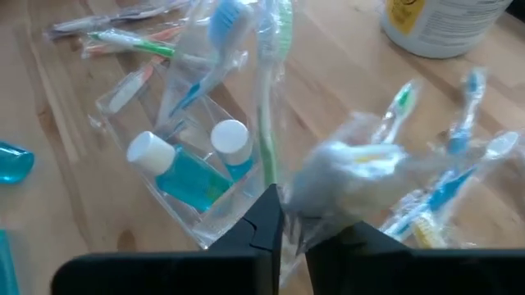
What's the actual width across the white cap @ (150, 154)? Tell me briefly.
Probably around 1.0 inches.
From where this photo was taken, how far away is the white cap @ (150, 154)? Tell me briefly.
About 6.1 inches.
